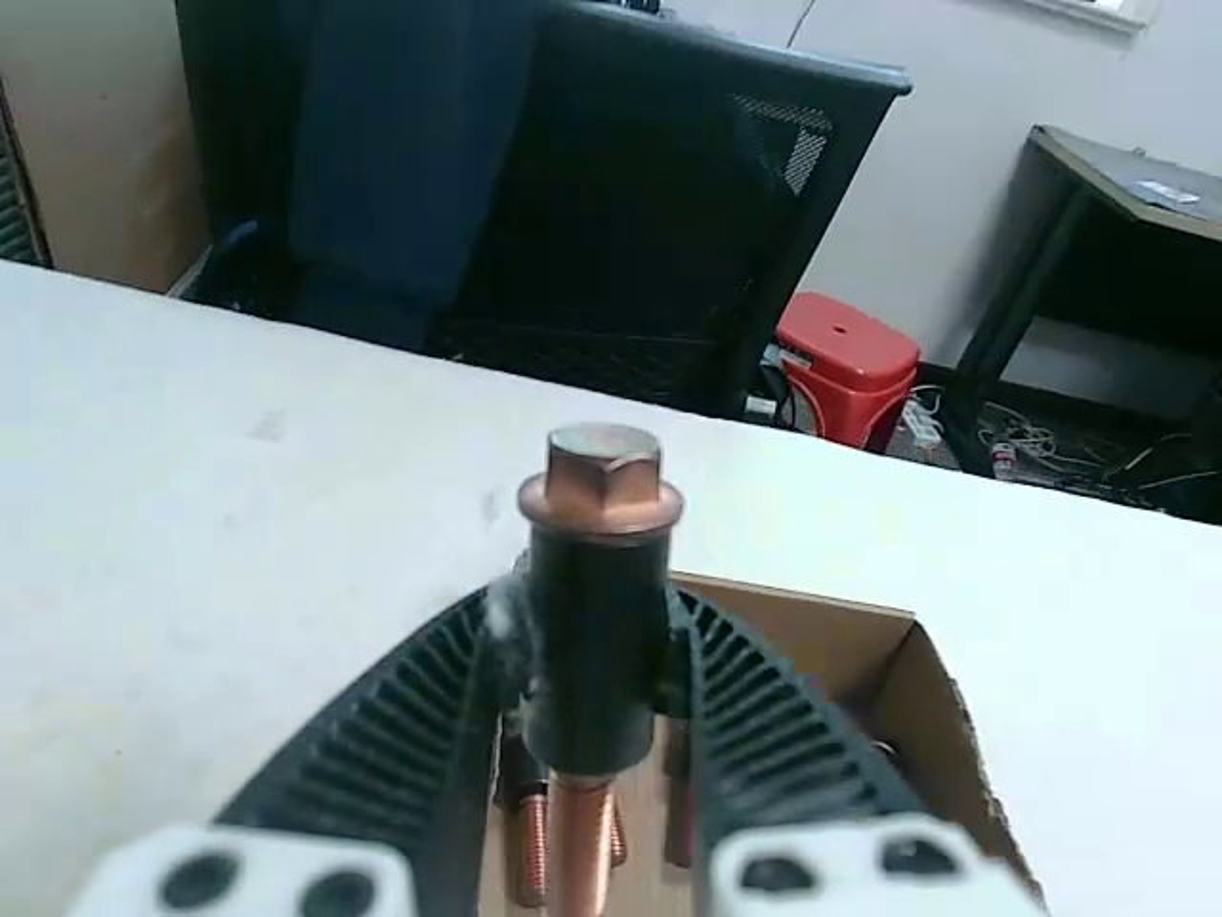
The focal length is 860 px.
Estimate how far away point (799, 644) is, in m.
0.33
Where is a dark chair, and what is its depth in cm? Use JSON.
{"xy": [631, 191], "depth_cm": 65.7}
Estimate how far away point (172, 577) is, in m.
0.32
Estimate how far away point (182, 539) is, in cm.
34.1
